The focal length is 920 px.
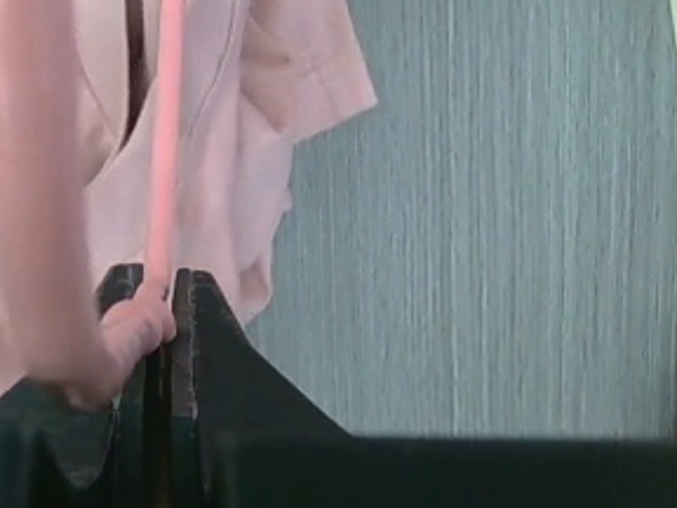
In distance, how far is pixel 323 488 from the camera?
0.041 meters

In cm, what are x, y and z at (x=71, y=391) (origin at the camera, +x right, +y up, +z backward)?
(-2.7, -1.4, -9.1)

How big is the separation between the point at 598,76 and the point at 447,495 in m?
0.396

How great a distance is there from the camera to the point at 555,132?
15.98 inches

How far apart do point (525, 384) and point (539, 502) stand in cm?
39.8

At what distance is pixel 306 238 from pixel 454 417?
0.105 m

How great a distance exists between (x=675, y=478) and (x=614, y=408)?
0.423 m

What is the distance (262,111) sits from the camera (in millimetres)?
310

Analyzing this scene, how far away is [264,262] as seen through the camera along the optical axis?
35.7cm

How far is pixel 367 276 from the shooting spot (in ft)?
1.278

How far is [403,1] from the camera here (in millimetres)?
372

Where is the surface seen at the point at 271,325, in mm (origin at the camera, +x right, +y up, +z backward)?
(-28, -29, -379)

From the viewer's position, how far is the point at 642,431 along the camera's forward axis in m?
0.450

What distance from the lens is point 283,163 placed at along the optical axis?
322 millimetres

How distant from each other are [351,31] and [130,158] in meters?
0.131

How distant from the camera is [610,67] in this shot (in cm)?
40.9

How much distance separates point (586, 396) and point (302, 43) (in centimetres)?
20.5

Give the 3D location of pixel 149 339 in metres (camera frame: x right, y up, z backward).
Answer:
(-0.023, -0.010, -0.109)
